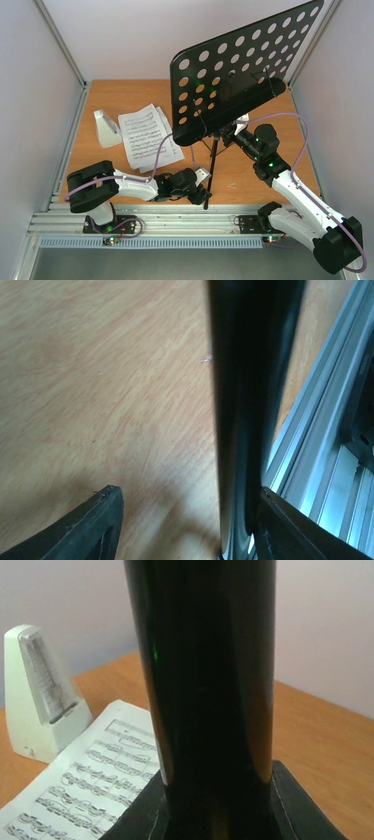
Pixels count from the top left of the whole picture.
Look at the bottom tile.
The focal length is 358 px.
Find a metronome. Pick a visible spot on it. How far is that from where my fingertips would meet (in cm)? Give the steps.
Where the fingertips would meet: at (222, 779), depth ≈ 9.5 cm
Metronome: at (37, 692), depth ≈ 49.6 cm
Forward = object depth − fingertip depth = 49.6 − 9.5 = 40.1 cm
Right of the fingertips ≈ -25.6 cm
Down from the fingertips ≈ 2.1 cm
Distance = √(forward² + right² + down²) = √(40.1² + (-25.6)² + 2.1²) = 47.6 cm
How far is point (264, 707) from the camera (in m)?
0.063
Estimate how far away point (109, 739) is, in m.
0.544
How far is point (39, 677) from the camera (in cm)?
49.5
